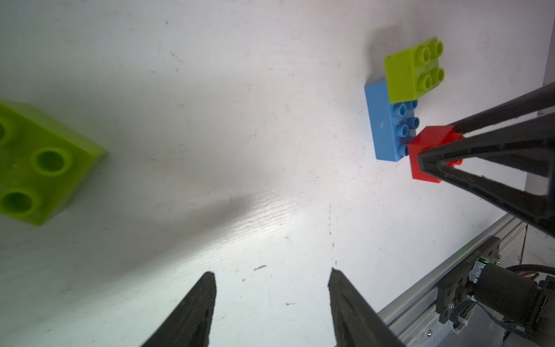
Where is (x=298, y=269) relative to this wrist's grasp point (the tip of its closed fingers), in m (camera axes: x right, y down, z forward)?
(0.019, 0.024, 0.062)

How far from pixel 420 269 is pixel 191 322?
292mm

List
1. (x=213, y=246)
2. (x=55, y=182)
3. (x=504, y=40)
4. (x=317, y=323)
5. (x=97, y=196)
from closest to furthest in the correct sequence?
(x=55, y=182)
(x=97, y=196)
(x=213, y=246)
(x=317, y=323)
(x=504, y=40)

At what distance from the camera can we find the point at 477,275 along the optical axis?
0.307 meters

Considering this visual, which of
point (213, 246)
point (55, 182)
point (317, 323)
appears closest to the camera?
point (55, 182)

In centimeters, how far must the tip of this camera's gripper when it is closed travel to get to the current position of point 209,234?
5.0

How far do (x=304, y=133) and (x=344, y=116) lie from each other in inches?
1.55

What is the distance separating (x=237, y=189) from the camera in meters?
0.124

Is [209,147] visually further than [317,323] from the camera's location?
No

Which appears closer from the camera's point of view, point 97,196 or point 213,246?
point 97,196

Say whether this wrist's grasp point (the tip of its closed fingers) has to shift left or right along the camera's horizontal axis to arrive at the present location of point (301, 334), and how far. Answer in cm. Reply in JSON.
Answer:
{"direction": "right", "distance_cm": 2.3}

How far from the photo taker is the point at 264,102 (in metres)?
0.122

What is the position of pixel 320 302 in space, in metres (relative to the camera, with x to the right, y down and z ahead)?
(0.041, 0.110, 0.175)

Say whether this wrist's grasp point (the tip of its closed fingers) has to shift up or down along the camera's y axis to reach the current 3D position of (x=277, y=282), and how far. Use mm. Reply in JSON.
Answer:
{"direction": "down", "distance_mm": 30}

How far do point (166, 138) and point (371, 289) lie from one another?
0.233 meters

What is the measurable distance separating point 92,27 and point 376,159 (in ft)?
0.662

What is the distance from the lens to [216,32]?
0.105 m

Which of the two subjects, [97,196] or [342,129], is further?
[342,129]

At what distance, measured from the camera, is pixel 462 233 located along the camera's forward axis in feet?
0.958

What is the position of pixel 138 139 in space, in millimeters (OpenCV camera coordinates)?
(-69, -15, 97)

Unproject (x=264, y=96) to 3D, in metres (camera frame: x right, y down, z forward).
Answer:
(-0.007, -0.044, 0.122)

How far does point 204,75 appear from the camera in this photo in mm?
105

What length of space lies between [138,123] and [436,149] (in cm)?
18.6

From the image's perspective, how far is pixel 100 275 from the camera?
3.89 inches

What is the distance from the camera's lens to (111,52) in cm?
8.8

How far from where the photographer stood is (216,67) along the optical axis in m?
0.107

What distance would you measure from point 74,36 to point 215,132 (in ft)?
0.221
